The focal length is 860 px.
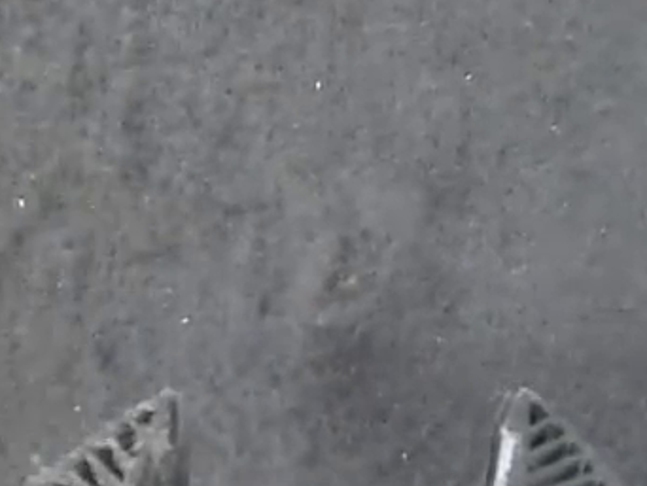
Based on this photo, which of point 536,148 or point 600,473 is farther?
point 536,148

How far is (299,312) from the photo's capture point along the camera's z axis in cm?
15.2

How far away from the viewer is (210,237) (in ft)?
0.51

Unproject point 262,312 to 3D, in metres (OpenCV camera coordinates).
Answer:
(-0.011, 0.012, 0.152)

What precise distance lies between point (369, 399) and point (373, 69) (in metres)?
0.06

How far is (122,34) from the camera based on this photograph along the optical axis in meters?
0.16

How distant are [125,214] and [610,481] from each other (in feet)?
0.31

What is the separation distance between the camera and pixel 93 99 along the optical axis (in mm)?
159

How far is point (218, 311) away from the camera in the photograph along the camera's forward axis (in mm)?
152

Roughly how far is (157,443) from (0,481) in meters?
0.06

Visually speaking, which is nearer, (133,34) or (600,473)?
(600,473)

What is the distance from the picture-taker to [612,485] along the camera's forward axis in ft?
0.34

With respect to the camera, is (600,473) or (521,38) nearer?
(600,473)

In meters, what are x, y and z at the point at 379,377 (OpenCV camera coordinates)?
(0.010, 0.023, 0.149)

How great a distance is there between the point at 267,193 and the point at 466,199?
35 mm

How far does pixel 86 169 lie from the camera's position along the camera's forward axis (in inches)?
6.20

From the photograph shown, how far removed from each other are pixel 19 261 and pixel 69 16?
1.84 inches

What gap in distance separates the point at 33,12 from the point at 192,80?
0.03 metres

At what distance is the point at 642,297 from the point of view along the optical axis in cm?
14.8

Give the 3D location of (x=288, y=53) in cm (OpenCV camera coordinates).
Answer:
(-0.6, -3.4, 15.8)

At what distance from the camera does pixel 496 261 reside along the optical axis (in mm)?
151
